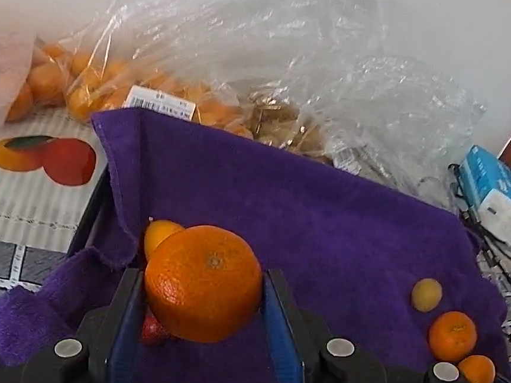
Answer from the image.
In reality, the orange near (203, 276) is 3.7 cm wide.
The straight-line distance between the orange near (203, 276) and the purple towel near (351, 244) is 21.1 cm.
